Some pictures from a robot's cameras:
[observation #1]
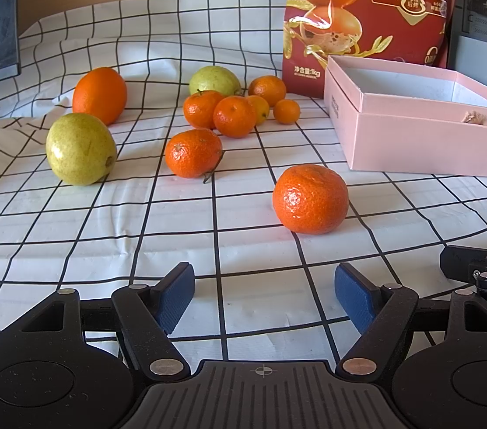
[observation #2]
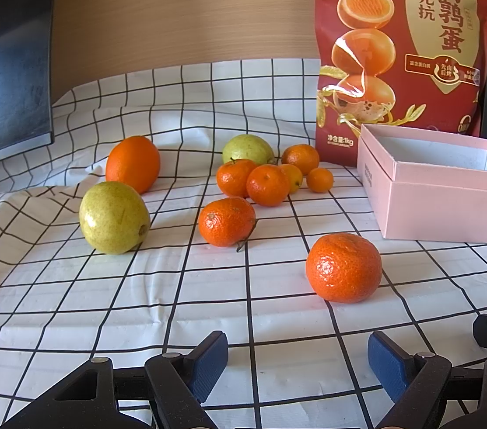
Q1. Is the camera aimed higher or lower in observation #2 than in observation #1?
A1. higher

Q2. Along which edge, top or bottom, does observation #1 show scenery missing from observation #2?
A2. bottom

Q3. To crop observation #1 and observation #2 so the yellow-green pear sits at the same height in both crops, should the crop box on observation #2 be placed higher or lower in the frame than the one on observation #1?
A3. lower

